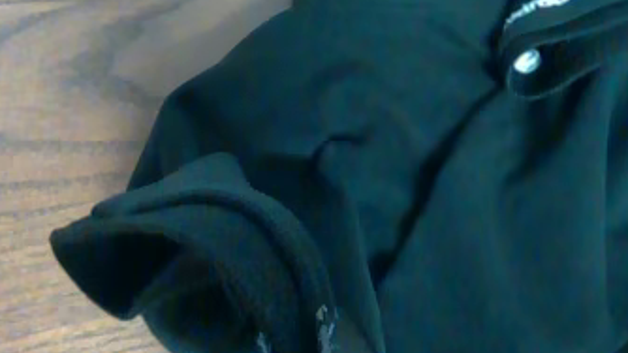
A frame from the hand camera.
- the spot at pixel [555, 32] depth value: 281 mm
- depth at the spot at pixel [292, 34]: 289 mm
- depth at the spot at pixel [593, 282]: 262 mm
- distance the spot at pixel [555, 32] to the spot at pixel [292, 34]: 123 mm
